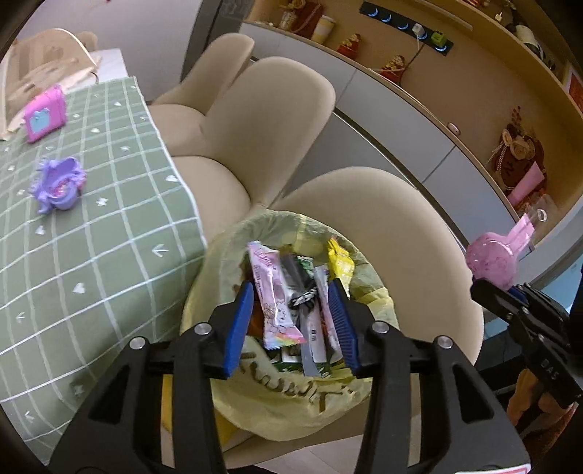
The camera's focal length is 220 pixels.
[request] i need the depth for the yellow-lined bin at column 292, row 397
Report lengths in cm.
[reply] Somewhere near 12.4 cm.
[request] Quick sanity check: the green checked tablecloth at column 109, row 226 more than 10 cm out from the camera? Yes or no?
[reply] yes
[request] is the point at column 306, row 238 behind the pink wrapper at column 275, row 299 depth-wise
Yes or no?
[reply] yes
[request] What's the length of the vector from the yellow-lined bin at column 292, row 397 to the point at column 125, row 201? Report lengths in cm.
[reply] Just about 26.0 cm.
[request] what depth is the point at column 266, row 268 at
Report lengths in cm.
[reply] Roughly 21.9 cm from the viewpoint.
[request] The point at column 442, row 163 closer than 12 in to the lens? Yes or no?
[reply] no
